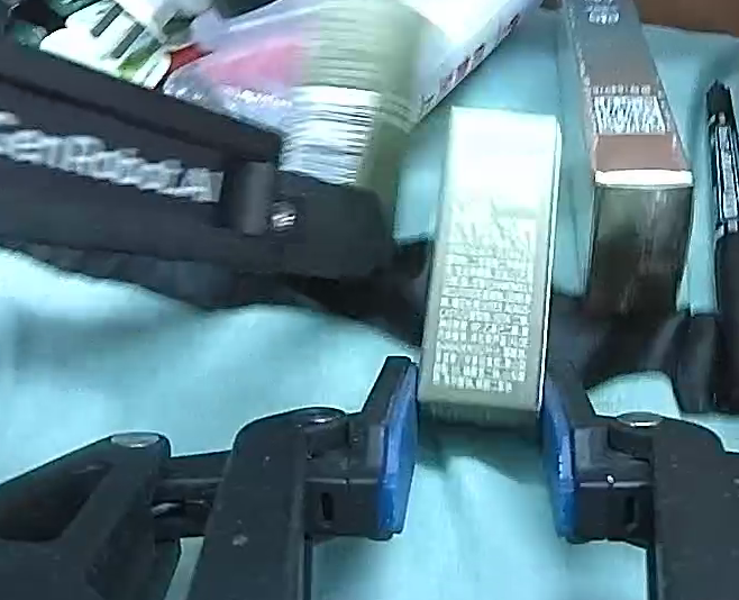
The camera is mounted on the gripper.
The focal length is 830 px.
Give me the range from the camera to the black pen. Use mm. Use a full sentence.
Answer:
The camera sees the black pen at a depth of 198 millimetres.
Could you estimate how much farther pixel (649, 298) is from the camera than pixel (408, 596), in mm? Tell me briefly.
Answer:
Relative to pixel (408, 596), pixel (649, 298) is further back by 40 millimetres.
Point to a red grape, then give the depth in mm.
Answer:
I can't tell, because I don't see any red grape.
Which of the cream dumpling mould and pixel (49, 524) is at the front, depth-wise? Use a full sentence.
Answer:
I'd need a view that shows the cream dumpling mould, and this one doesn't.
distance pixel (90, 487) and pixel (137, 319)
Use mm. Use a full sentence.
Answer:
A string stretched from pixel (90, 487) to pixel (137, 319) would measure 111 millimetres.
